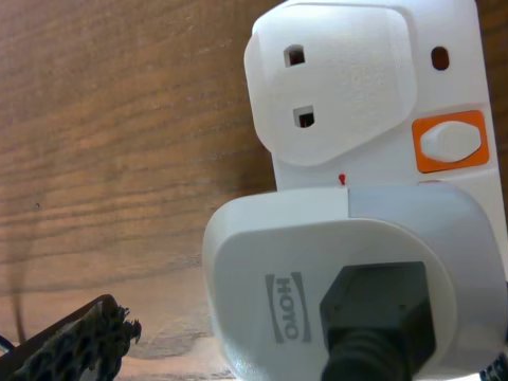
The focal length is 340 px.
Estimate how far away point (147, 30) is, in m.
0.146
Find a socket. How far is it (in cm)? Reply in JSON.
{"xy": [453, 64], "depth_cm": 9.5}
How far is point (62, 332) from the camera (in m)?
0.073
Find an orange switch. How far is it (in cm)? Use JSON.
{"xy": [451, 142], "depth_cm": 9.7}
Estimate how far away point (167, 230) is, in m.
0.152
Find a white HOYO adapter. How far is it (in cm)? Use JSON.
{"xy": [347, 276], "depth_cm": 6.5}
